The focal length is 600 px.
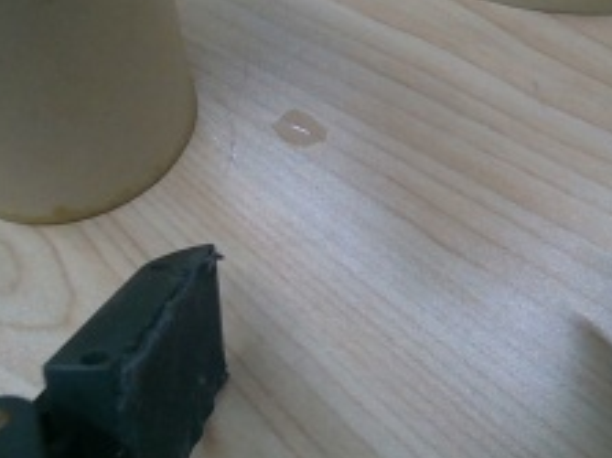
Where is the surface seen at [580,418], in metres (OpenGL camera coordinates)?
(0.046, -0.032, -0.095)

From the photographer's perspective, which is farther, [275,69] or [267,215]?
[275,69]

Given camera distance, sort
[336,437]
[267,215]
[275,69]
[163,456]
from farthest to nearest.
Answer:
[275,69], [267,215], [336,437], [163,456]

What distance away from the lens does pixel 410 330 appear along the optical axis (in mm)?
106

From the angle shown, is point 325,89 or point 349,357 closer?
point 349,357

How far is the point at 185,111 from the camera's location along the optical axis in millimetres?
128

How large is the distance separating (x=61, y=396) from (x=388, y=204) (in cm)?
7.4

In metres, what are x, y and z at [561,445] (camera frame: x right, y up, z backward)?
(0.042, -0.036, -0.093)

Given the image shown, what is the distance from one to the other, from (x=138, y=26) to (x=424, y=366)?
0.074m

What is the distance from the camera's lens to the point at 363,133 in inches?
5.10

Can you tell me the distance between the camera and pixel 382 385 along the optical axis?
0.101 meters

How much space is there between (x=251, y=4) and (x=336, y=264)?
0.078 metres

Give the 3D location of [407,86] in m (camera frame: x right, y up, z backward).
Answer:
(0.024, 0.033, -0.135)

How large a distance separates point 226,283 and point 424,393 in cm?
4.2

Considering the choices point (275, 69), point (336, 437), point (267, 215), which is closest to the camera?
point (336, 437)

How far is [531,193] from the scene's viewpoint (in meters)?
0.118

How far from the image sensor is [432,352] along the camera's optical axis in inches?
4.07

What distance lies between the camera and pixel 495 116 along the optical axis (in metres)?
0.129

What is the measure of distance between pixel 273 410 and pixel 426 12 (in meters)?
0.103

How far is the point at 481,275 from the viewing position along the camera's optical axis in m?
0.110

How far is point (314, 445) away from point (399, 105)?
75mm

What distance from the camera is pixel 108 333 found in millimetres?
67
